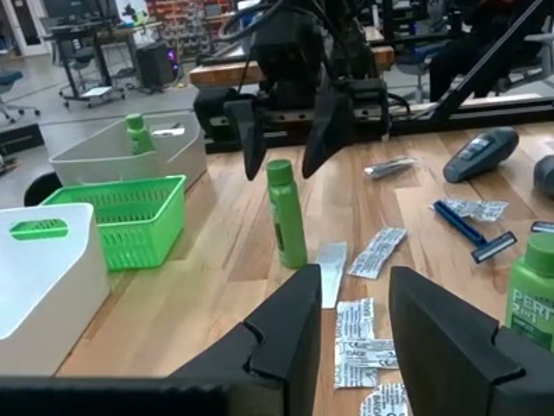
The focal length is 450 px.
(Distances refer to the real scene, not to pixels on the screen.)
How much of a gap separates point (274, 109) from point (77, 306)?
243 mm

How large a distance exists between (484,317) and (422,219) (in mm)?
408

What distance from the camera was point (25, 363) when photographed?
0.314 meters

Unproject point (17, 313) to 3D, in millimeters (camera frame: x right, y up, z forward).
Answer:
(-233, -95, 425)

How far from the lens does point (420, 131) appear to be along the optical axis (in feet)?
2.362

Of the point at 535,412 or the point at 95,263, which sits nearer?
the point at 535,412

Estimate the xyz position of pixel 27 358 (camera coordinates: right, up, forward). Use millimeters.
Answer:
(-168, -101, 316)

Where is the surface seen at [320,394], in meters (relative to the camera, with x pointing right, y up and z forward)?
(0.028, -0.121, 0.290)

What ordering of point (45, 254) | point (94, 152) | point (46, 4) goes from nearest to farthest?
1. point (45, 254)
2. point (94, 152)
3. point (46, 4)

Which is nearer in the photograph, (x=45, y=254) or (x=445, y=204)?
(x=45, y=254)

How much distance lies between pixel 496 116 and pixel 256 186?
40.2 centimetres

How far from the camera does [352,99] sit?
41.3cm

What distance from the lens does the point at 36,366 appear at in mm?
326

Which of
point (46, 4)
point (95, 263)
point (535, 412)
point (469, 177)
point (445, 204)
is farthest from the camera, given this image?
point (46, 4)

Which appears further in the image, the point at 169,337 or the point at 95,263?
the point at 95,263

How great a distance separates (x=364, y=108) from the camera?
1.374 feet

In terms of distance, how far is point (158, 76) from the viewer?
160.56 inches

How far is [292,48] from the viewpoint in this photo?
39.0cm

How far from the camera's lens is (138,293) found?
0.428m

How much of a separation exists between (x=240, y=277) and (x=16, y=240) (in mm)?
214

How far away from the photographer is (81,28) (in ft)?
13.147

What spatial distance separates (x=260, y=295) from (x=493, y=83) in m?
0.545

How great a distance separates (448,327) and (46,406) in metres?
0.058
